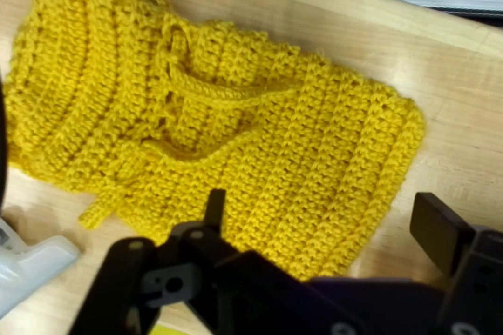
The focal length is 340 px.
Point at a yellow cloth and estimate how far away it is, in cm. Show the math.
Position in the image: (167, 107)
Edge pixels: (7, 76), (392, 199)
Span in the image = √((392 − 7)² + (199 − 76)²) = 404 px
Actual span ≈ 27.9 cm
Distance = focal length × actual span / span in the image = 340 × 27.9 / 404 = 23.5 cm
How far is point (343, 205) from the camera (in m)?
0.24
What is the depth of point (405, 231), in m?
0.26
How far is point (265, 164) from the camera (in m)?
0.24
